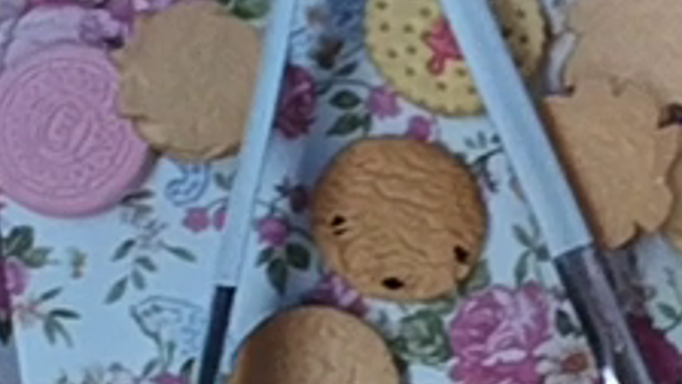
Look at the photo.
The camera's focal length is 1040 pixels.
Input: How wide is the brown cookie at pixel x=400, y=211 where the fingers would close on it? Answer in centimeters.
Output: About 4.3 centimeters, judging by the image.
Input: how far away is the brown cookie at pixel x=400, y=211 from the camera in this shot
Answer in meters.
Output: 0.255 meters.
